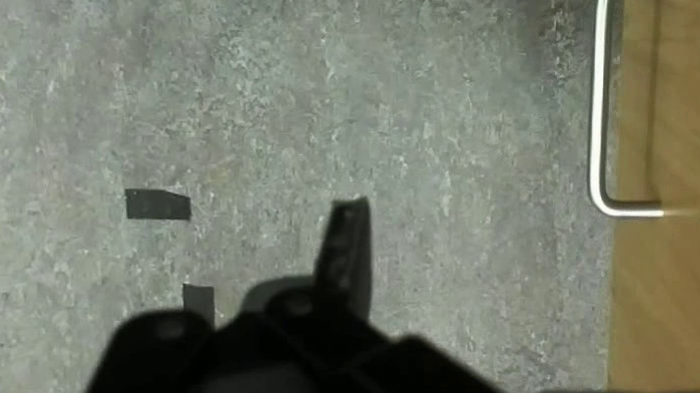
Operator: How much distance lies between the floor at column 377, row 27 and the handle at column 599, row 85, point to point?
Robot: approx. 77.5 centimetres
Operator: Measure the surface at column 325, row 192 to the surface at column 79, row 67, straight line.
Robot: approx. 40.4 centimetres
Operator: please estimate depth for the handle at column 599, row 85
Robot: approx. 29.8 centimetres
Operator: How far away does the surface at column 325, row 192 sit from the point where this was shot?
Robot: approx. 113.2 centimetres
